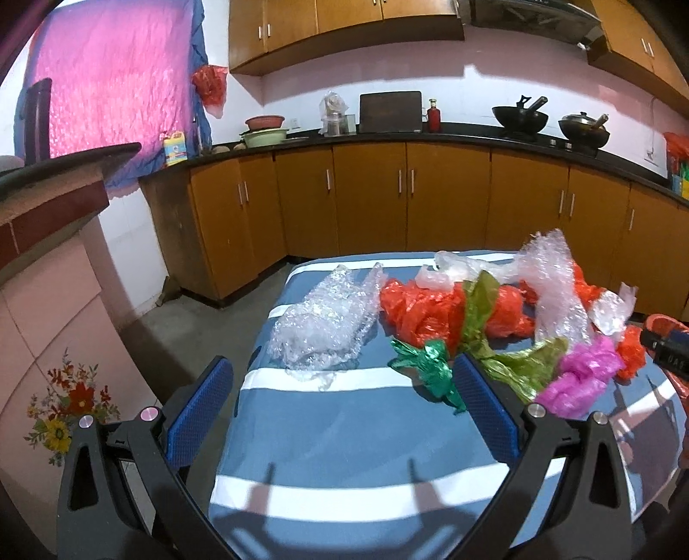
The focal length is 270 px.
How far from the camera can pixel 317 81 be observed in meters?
1.574

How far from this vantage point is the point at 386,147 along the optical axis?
110.5 cm

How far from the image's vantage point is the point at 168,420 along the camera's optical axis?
0.062 meters

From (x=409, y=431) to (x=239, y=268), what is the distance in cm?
132.8

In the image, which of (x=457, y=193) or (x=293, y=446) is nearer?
(x=293, y=446)

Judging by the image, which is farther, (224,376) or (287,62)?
(287,62)

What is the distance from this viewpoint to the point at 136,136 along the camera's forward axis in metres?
1.002

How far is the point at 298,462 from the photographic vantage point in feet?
0.571

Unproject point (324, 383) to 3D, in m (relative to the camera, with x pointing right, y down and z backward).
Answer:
(-0.020, 0.104, -0.253)

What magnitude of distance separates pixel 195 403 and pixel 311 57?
7.127 feet

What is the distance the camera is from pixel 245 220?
4.334ft

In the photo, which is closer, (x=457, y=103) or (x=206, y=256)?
(x=206, y=256)

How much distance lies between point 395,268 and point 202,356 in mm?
969

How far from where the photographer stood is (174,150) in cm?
124.6

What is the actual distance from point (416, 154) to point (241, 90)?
62.31 inches

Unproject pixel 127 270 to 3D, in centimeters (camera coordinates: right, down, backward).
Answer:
(-129.4, -5.3, -119.4)

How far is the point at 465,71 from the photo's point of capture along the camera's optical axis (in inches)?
44.41

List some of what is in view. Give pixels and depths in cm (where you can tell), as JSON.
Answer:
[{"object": "tiled counter", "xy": [52, 267]}, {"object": "pink bag", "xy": [576, 379]}, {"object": "blue-and-white striped table", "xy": [345, 431], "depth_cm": 20.1}]
